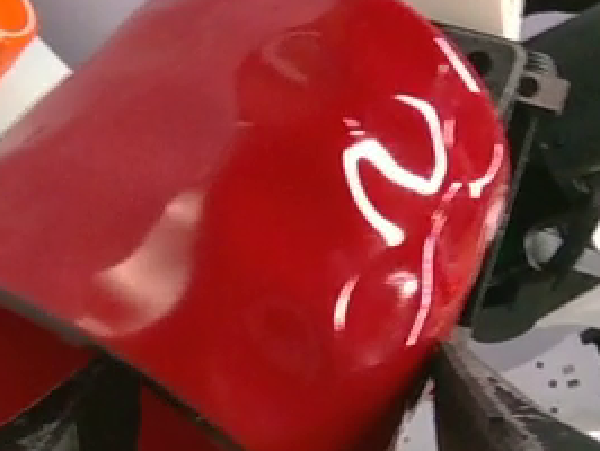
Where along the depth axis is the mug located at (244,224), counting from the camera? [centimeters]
Its depth is about 12.1 centimeters.
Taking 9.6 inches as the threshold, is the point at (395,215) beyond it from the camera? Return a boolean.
False
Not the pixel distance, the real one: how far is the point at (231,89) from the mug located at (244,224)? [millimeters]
My estimate is 22 millimeters.
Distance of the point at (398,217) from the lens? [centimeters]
It's roughly 13.4 centimeters from the lens.
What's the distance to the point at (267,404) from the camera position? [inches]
Maybe 4.6 inches.
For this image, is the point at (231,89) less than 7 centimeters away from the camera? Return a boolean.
False
